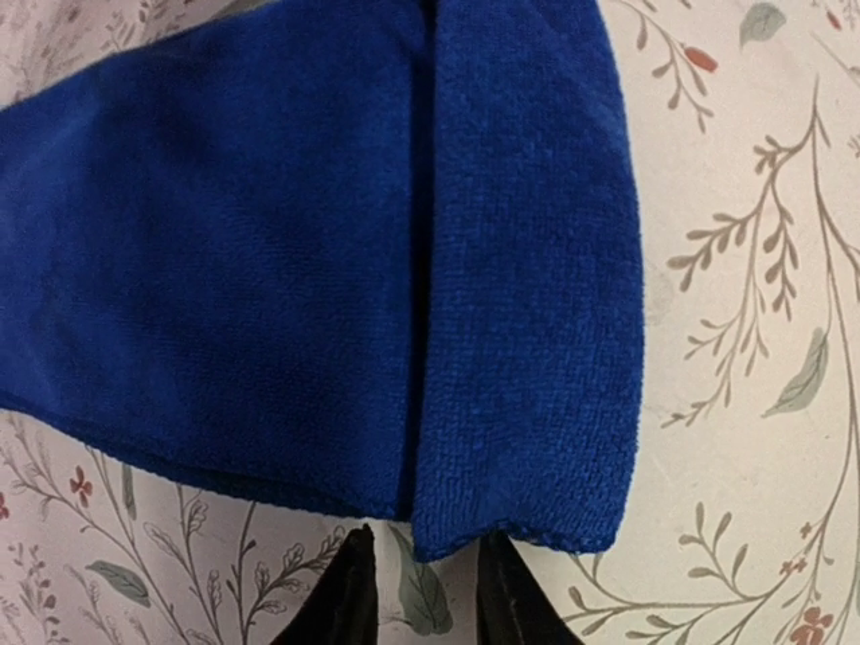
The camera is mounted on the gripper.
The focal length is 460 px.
> Is the cloth at pixel (344,292) sitting left or right of the fingertips?
Left
> From what the wrist cam shows, up or down to be dead-on the cloth at pixel (344,292)?
Up
